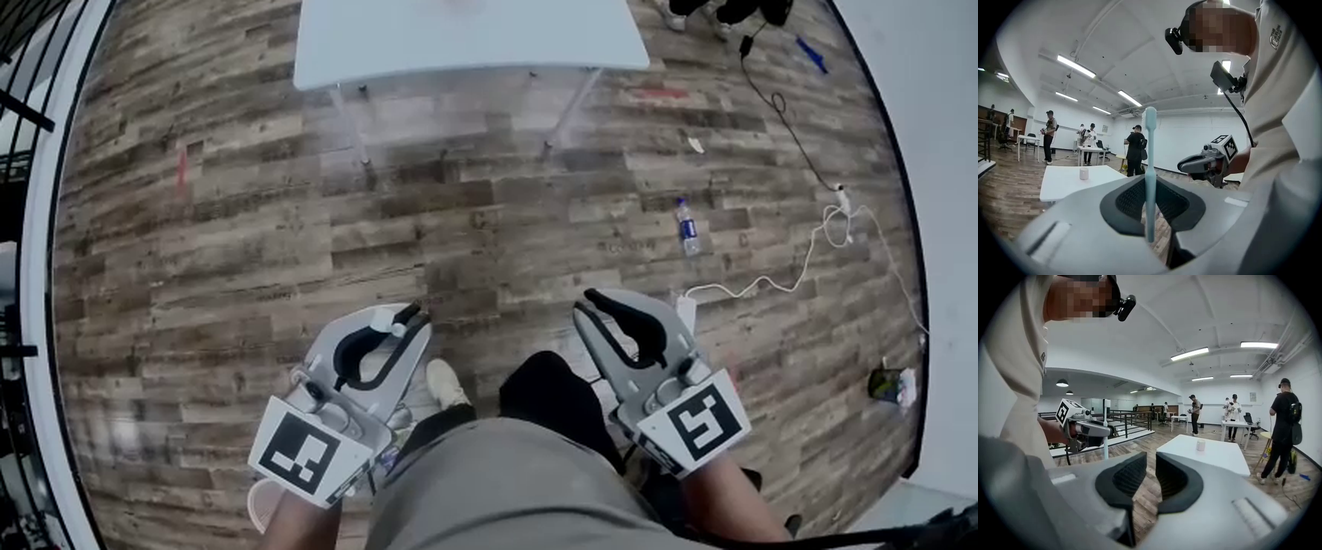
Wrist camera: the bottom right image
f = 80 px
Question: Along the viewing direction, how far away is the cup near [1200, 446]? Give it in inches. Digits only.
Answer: 26

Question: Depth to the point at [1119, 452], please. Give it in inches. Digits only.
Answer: 77

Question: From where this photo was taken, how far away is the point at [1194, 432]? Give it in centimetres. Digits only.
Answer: 334

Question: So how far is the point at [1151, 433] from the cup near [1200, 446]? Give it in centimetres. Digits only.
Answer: 301

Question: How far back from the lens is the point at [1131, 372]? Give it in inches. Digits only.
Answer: 107

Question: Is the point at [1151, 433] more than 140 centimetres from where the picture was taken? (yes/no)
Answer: yes

